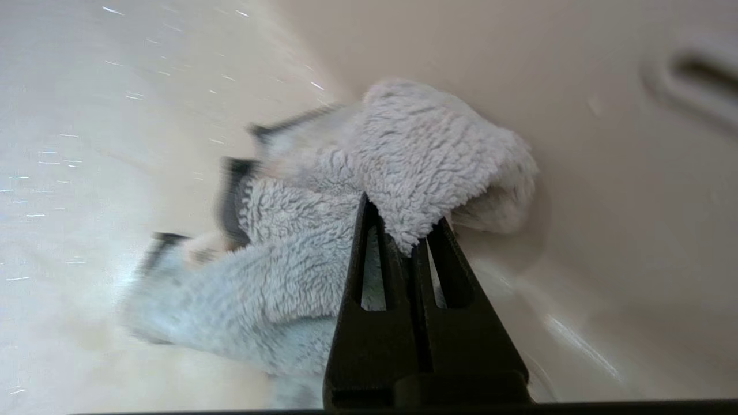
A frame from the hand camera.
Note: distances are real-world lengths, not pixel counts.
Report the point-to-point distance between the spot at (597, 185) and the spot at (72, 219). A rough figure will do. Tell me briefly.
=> 22 cm or so.
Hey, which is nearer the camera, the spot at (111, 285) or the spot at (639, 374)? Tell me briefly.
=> Closer: the spot at (639, 374)
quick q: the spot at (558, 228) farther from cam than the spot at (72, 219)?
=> No.
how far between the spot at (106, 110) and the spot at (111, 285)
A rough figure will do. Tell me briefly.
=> Approximately 9 cm.
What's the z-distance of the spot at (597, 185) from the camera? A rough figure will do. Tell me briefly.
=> 12 cm.
